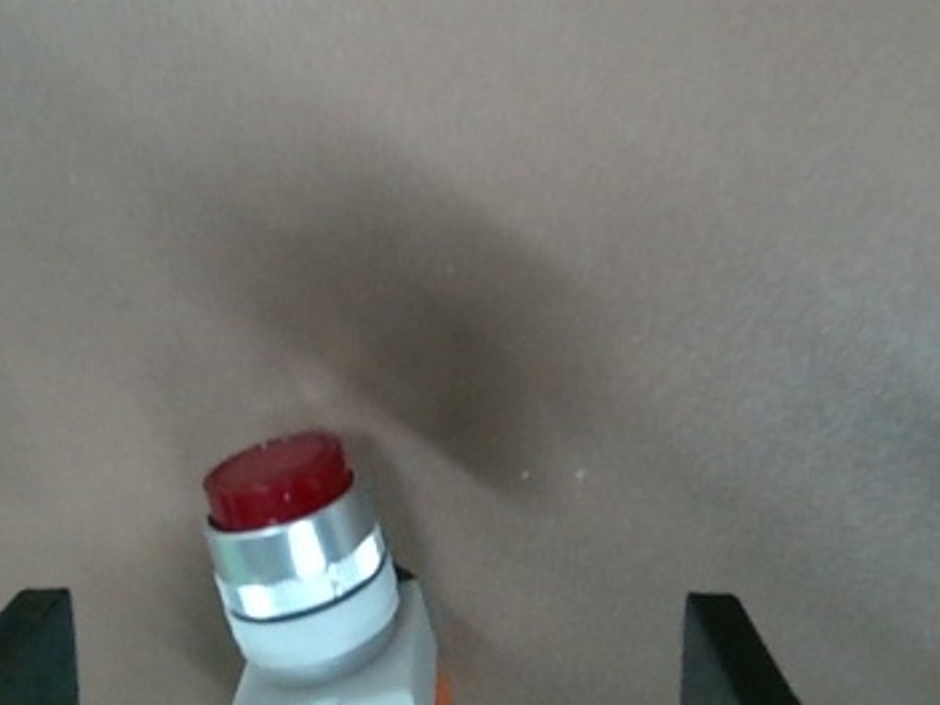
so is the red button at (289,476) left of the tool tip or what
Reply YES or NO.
YES

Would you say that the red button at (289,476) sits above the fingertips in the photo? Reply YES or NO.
YES

